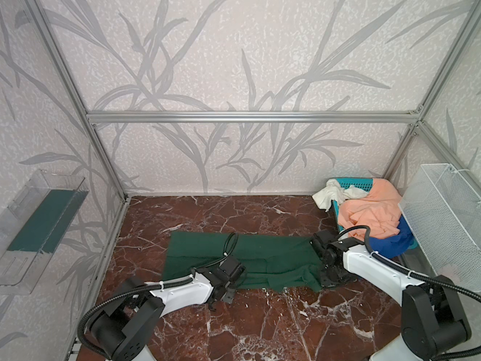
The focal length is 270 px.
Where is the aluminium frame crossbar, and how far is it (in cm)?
(391, 117), 97.1 cm
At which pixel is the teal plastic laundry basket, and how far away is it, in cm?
(367, 183), 116.7 cm
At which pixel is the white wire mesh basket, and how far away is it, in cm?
(469, 242), 64.0 cm
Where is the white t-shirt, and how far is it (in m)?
(332, 194), 1.094 m
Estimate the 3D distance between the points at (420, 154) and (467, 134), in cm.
20.3
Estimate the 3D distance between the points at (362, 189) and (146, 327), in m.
1.044
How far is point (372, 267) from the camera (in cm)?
57.0
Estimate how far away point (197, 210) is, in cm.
119.0
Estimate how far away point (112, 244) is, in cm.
109.6
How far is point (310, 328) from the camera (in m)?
0.858
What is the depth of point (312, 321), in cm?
87.1
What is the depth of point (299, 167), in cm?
118.6
